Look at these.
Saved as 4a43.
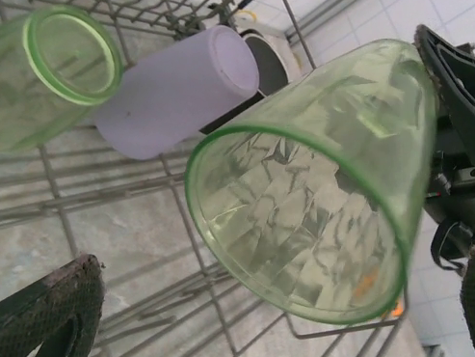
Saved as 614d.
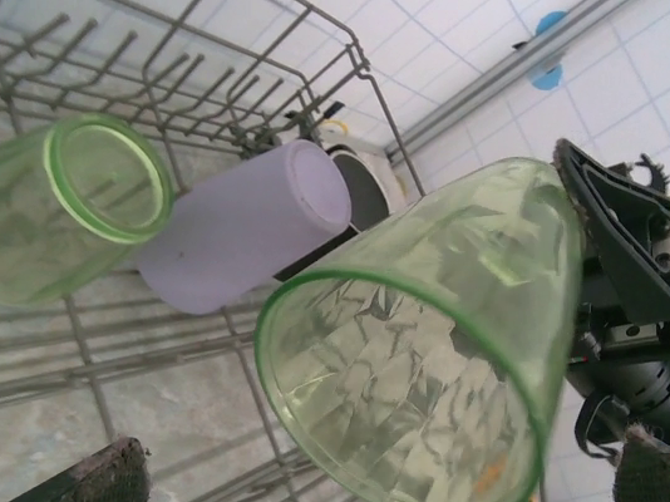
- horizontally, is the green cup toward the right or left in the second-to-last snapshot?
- right
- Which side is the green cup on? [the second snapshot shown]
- right
